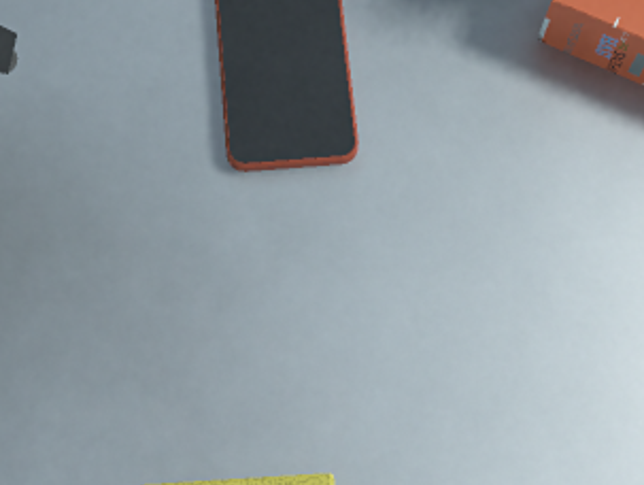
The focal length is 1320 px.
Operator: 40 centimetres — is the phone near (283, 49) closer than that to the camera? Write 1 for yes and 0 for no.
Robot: 0
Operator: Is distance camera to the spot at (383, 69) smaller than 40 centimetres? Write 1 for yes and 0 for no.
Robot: 0
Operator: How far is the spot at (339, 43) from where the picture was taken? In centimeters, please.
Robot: 69.9 centimetres
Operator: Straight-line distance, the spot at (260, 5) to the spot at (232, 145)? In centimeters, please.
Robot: 8.4 centimetres
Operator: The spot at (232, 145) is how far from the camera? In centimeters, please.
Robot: 67.7 centimetres
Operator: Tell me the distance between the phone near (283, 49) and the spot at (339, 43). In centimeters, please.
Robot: 3.0 centimetres
